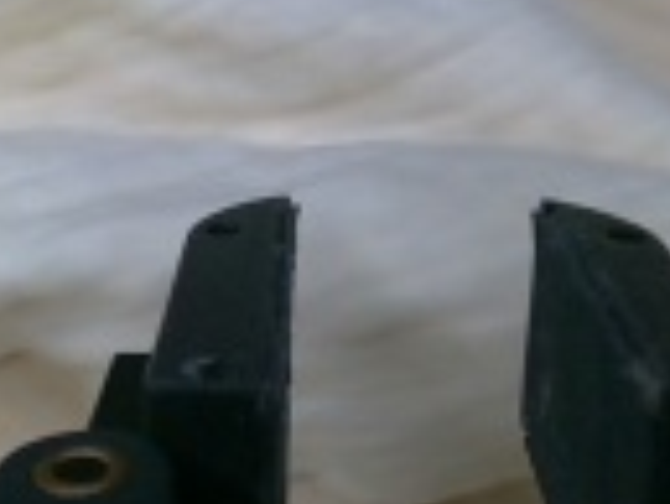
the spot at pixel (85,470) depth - 7.1 cm
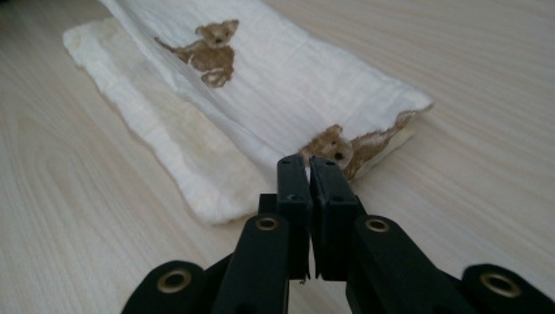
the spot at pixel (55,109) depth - 21.2 cm
